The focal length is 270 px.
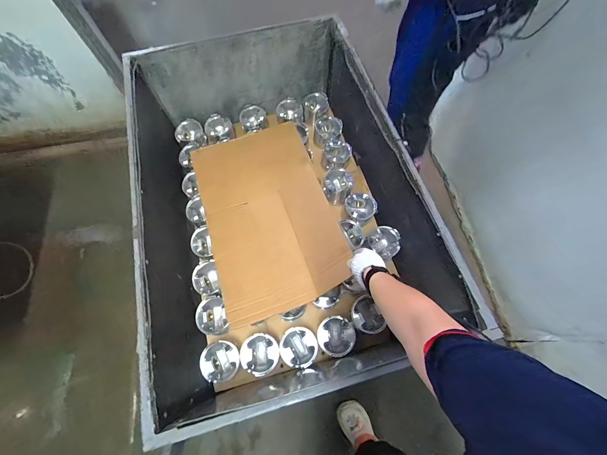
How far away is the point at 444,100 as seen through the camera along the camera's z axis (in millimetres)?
1303

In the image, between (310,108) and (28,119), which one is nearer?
(310,108)

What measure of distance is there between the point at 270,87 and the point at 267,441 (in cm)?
144.3

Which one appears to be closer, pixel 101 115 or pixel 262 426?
pixel 262 426

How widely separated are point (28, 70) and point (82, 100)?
0.670ft

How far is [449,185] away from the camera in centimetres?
150.3

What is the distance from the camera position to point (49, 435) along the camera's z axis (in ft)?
4.395

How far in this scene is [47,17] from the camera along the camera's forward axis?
1.063 meters

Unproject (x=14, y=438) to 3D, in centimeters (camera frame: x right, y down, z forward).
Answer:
(-133.2, 97.1, 126.0)

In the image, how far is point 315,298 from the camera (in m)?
0.821

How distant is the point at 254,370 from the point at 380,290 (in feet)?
1.644

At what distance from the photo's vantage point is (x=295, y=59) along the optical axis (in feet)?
3.519

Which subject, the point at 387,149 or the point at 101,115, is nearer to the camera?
the point at 387,149

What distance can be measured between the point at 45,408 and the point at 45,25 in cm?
174.2

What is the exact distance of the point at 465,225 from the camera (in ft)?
4.577

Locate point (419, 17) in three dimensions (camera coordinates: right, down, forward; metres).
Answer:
(0.359, -0.650, 0.850)

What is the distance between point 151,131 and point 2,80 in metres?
0.974

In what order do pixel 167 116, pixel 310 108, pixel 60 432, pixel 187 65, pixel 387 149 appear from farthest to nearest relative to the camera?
1. pixel 60 432
2. pixel 310 108
3. pixel 167 116
4. pixel 187 65
5. pixel 387 149

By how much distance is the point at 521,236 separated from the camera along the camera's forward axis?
42.13 inches

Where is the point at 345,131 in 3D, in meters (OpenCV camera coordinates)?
(0.180, -0.414, 1.178)

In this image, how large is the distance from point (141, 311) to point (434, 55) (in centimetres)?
106.2

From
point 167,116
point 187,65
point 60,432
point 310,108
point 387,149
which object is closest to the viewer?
point 387,149

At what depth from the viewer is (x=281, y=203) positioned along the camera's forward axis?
3.159 feet
